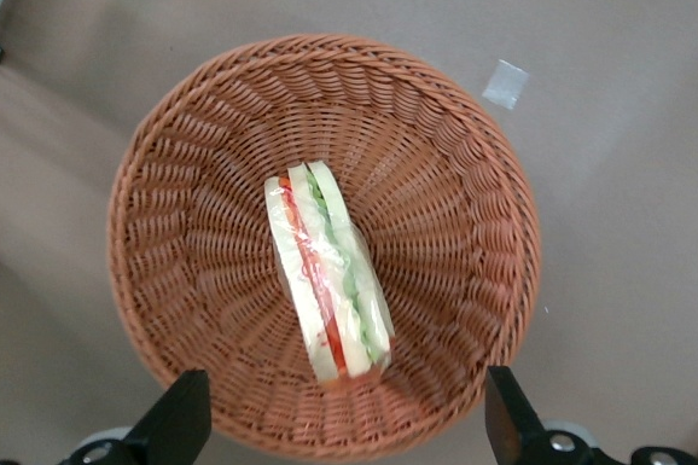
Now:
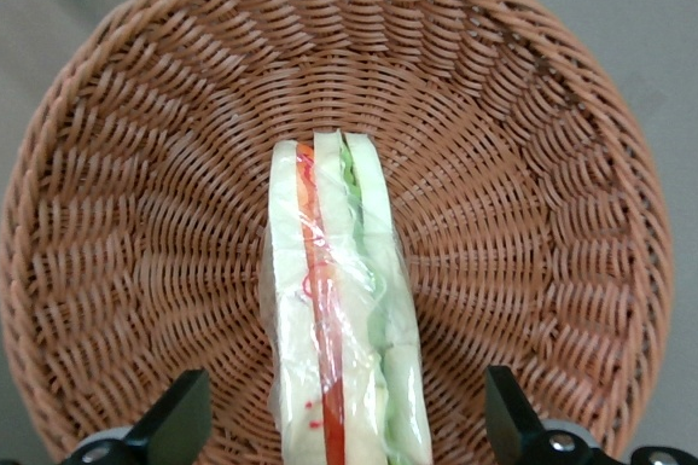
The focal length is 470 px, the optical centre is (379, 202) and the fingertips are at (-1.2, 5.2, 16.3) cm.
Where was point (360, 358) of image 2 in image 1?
[341, 303]
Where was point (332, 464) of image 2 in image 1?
[338, 361]
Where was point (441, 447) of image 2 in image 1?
[427, 348]
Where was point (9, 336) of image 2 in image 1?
[121, 310]
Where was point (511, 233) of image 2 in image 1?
[438, 199]
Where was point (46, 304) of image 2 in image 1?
[141, 289]
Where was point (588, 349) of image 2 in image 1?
[500, 264]
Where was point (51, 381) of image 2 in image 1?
[151, 336]
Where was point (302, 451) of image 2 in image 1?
[320, 357]
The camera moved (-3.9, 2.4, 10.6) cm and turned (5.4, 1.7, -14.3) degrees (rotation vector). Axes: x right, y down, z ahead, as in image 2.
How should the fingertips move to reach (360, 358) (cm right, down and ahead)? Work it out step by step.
Same point in image 1: (341, 303)
Lens distortion: small
Without the rotation = (341, 303) rotated by (-5.4, -1.7, 14.3) degrees = (296, 336)
Disparity in x = 296 − 360 = -64 px
Pixels from centre = 296 − 379 = -83 px
Depth = (focal length × move right − pixels from centre × move ahead) ÷ disparity = (470 × (-3.9) − (-83) × 10.6) ÷ (-64) = (-1833 − (-879.8)) ÷ (-64) = -953.2 ÷ (-64) = 14.9 cm
Right of the camera = (x − centre x) × depth ÷ focal length = (360 − 379) × 14.9 ÷ 470 = -0.6 cm
Down from the camera = (y − centre y) × depth ÷ focal length = (358 − 202) × 14.9 ÷ 470 = 4.9 cm
Offset = (right, down, depth) − fingertips = (-0.6, 4.9, 14.9) − (-1.2, 5.2, 16.3) = (0.6, -0.3, -1.4) cm
Between the fingers? yes
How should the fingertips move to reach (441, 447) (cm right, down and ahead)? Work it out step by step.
Same point in image 1: (427, 348)
Lens distortion: small
Without the rotation = (427, 348) rotated by (-5.4, -1.7, 14.3) degrees = (370, 403)
Disparity in x = 370 − 441 = -71 px
Pixels from centre = 370 − 379 = -9 px
Depth = (focal length × move right − pixels from centre × move ahead) ÷ disparity = (470 × (-3.9) − (-9) × 10.6) ÷ (-71) = (-1833 − (-95.4)) ÷ (-71) = -1737.6 ÷ (-71) = 24.5 cm
Right of the camera = (x − centre x) × depth ÷ focal length = (441 − 379) × 24.5 ÷ 470 = 3.2 cm
Down from the camera = (y − centre y) × depth ÷ focal length = (447 − 202) × 24.5 ÷ 470 = 12.8 cm
Offset = (right, down, depth) − fingertips = (3.2, 12.8, 24.5) − (-1.2, 5.2, 16.3) = (4.4, 7.6, 8.2) cm
Between the fingers? no
